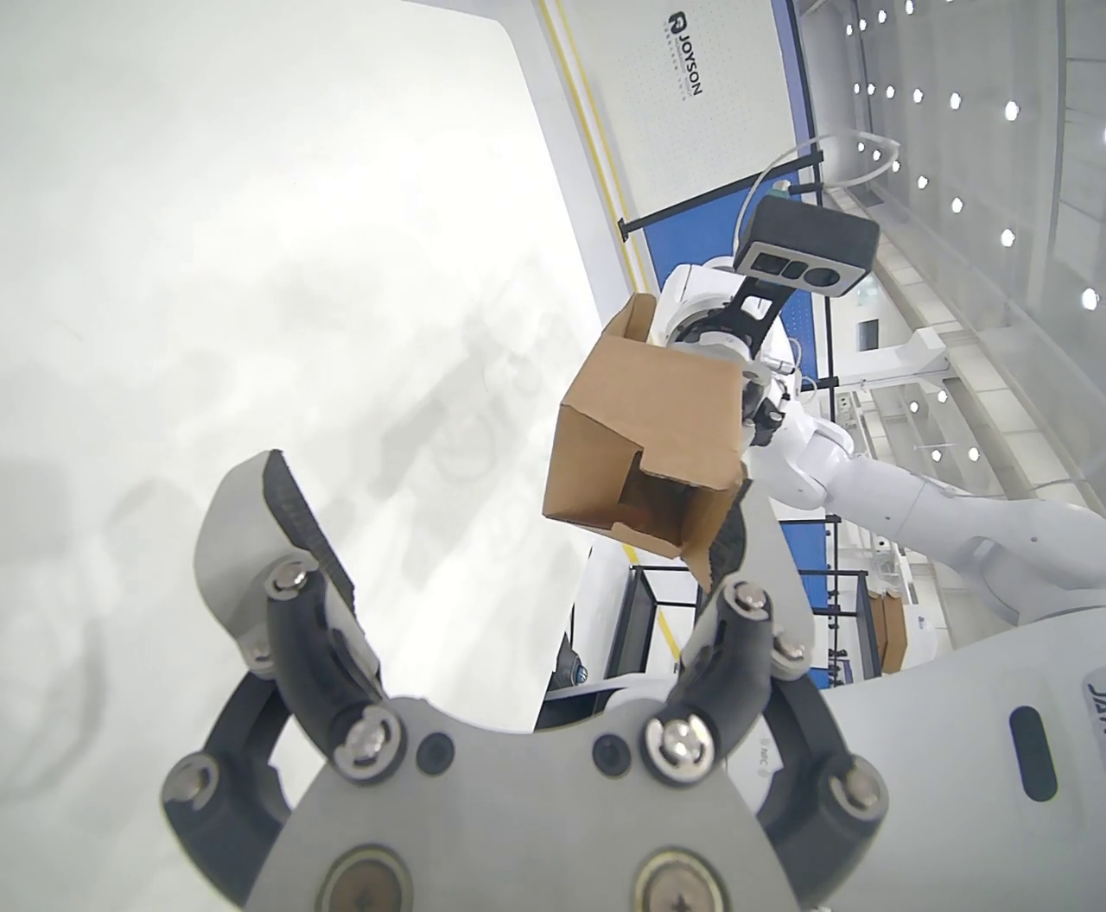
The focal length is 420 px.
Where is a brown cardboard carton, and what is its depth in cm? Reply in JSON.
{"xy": [639, 397], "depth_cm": 19.2}
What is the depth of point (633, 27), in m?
2.073
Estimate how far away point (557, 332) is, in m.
0.529
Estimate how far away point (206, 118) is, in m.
0.191
